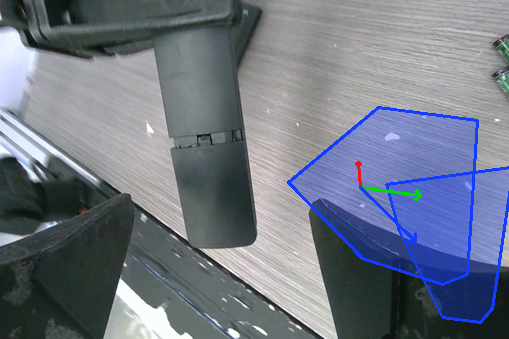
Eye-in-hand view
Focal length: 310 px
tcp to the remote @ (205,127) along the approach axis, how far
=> 2.7 centimeters
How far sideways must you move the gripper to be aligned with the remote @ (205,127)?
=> 0.8 centimeters to the left
